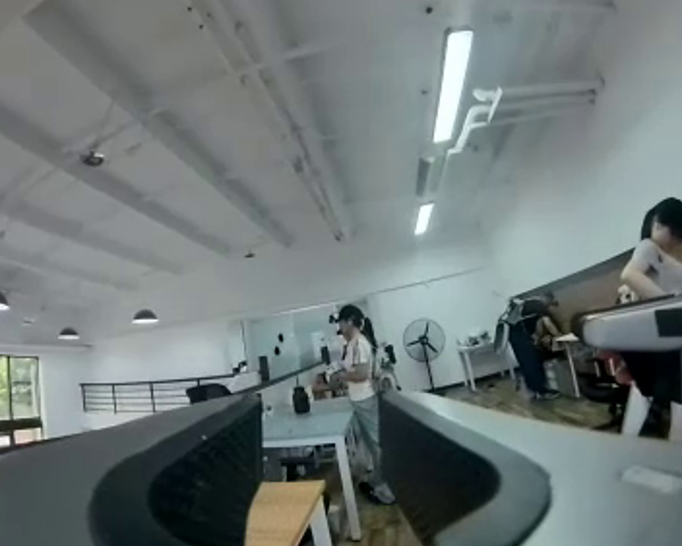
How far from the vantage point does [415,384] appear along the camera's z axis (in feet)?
17.343

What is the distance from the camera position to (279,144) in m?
2.943

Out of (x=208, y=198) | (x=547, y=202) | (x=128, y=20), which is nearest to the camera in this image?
(x=128, y=20)

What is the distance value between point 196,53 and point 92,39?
2.891 ft

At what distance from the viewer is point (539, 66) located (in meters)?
2.155

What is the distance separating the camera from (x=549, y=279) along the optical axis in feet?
12.596

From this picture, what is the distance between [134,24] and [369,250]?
5039mm

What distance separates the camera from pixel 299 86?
92.75 inches

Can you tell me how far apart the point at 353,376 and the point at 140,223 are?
4.365 metres

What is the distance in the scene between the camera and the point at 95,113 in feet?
6.914

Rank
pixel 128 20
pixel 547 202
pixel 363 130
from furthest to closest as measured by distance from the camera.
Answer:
1. pixel 547 202
2. pixel 363 130
3. pixel 128 20

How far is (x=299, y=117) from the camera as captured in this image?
261.3 cm

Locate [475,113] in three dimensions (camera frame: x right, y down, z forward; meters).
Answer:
(1.168, -1.350, 2.179)

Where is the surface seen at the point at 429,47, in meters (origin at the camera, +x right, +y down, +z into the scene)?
(0.801, -1.966, 2.103)

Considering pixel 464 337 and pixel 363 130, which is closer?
pixel 363 130

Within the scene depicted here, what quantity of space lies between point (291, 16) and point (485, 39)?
1614mm

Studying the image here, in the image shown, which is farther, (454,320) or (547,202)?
(454,320)

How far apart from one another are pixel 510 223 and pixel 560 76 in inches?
106.96

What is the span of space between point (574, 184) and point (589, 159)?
0.431 meters

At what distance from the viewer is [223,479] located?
2.84 inches

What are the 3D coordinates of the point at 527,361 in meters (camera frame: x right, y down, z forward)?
(2.470, 1.184, 3.466)

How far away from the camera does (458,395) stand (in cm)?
474.8
